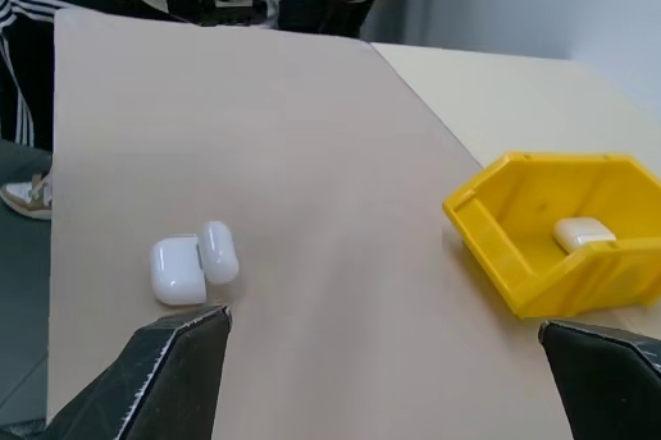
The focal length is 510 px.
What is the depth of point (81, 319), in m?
0.288
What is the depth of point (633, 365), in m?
0.073
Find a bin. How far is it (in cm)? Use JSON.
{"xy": [520, 274], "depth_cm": 33.9}
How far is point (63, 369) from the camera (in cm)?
26.3
